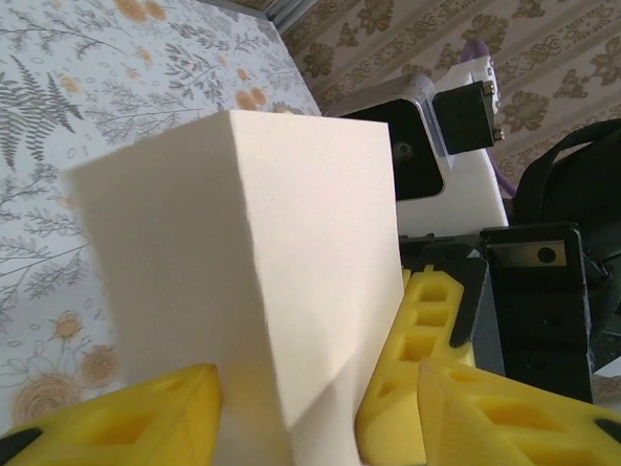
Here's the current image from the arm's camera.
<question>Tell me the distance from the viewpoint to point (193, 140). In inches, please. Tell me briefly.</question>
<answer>About 3.2 inches.</answer>
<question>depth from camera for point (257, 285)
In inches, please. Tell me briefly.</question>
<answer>Looks like 3.2 inches.</answer>
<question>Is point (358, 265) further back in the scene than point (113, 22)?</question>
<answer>No</answer>
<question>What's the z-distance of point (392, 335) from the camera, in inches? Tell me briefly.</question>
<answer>About 4.9 inches from the camera.</answer>
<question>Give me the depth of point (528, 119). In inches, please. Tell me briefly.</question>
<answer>About 26.2 inches from the camera.</answer>
